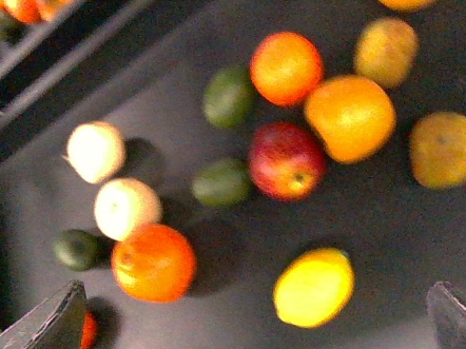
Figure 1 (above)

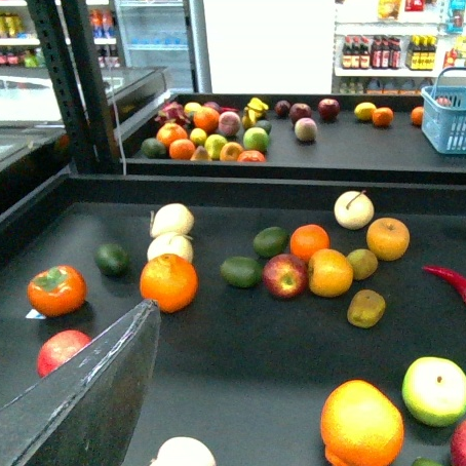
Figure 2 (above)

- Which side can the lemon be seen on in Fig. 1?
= right
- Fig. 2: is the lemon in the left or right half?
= right
